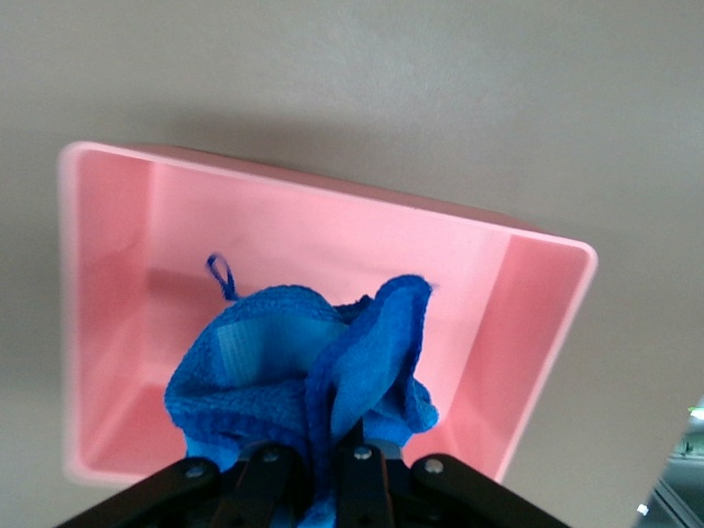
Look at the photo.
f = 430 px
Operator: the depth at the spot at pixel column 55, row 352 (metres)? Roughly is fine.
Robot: Its depth is about 0.38 metres.
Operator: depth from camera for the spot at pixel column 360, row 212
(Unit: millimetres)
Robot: 347 millimetres or so.
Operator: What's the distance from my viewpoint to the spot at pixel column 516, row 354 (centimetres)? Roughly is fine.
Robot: I'd estimate 33 centimetres.
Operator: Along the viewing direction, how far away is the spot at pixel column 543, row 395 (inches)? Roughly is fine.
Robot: Approximately 17 inches.
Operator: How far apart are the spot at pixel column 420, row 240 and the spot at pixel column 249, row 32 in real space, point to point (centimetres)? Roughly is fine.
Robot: That's roughly 20 centimetres.
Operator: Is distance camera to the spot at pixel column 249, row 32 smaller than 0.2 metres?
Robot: No.
